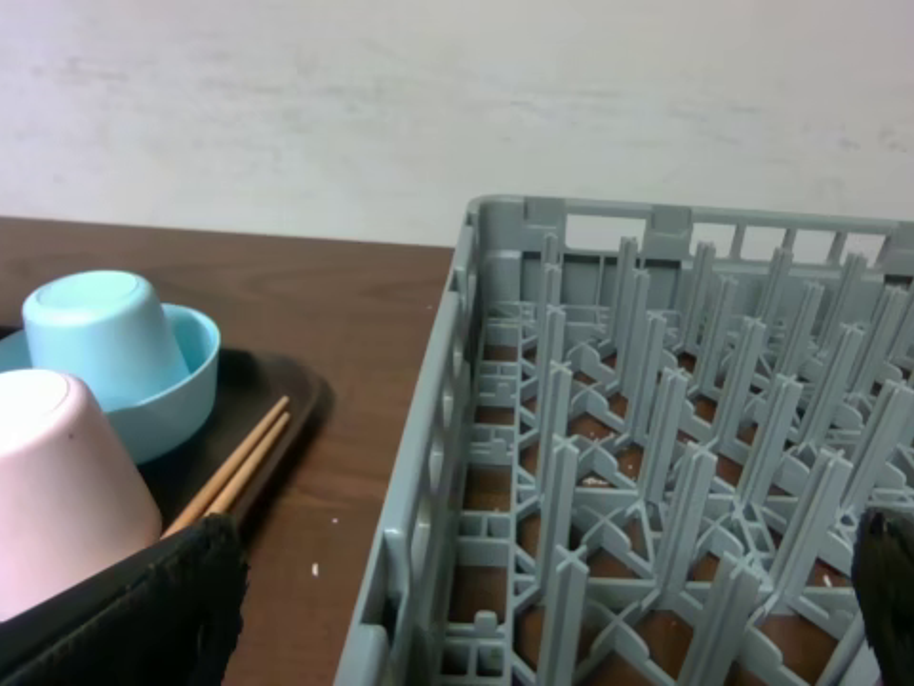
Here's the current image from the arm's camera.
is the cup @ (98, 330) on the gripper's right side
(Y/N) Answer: N
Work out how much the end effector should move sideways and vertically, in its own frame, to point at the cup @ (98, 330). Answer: 0.210 meters to the left / 0.046 meters down
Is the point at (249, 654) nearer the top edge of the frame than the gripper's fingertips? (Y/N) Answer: N
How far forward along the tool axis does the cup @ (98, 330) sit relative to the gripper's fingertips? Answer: 0.194 meters
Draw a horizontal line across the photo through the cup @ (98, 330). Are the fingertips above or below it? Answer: below
